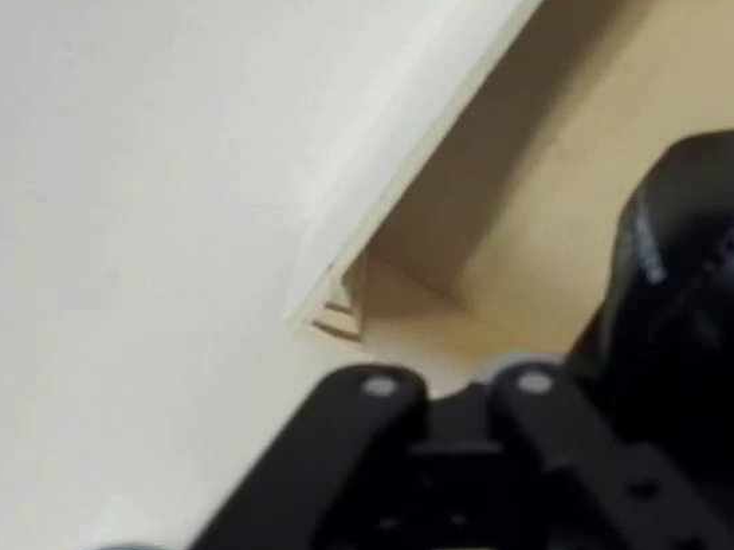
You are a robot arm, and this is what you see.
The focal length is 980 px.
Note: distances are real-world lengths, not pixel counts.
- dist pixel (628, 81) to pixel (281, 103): 3.8in.
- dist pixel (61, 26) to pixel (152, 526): 6.1in.
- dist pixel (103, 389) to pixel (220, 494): 1.9in.
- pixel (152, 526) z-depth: 12.9in.
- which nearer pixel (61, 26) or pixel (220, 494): Pixel (61, 26).
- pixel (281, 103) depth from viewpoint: 10.7in.
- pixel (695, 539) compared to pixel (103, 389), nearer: Pixel (695, 539).
